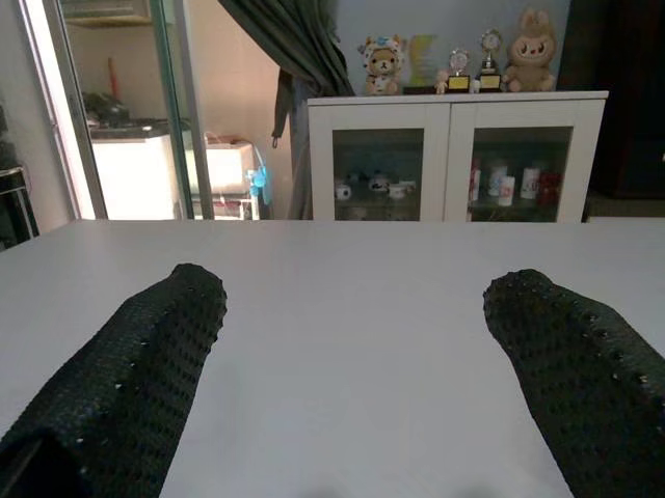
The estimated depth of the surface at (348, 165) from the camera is 1078 millimeters.
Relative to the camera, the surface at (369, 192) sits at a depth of 1099 millimeters.
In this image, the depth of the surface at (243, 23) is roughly 1231 millimeters.
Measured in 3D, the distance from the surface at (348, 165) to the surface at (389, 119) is 151 millimeters.
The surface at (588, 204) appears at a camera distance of 1038 millimeters.
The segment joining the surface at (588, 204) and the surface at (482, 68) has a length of 472 millimeters.
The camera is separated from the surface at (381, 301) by 403 millimeters.
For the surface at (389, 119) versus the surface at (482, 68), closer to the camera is the surface at (389, 119).
